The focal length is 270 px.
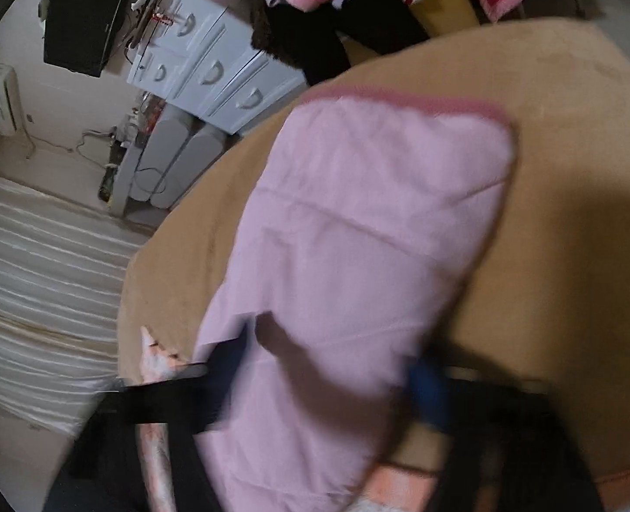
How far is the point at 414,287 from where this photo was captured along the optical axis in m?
0.088

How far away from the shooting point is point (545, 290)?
60 mm

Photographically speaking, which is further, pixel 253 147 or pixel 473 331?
pixel 253 147

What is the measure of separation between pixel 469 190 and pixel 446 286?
0.113 ft

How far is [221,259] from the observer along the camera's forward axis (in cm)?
20.9

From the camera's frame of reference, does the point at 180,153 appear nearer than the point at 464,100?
No

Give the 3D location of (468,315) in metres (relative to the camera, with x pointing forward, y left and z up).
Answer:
(0.081, -0.053, -0.021)

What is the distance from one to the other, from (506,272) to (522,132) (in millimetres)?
51

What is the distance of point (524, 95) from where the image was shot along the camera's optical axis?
0.207 feet

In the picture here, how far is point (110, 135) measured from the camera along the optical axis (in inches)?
57.27

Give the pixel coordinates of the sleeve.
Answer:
[369, 211]

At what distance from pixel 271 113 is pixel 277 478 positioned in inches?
44.29

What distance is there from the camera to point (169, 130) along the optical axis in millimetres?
1033

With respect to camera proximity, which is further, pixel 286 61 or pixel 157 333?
pixel 286 61

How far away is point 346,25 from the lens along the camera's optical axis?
45.6 cm

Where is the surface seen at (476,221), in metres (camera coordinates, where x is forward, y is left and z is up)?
(0.079, -0.055, 0.012)

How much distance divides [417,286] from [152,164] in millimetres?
1668

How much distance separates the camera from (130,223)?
221.7cm
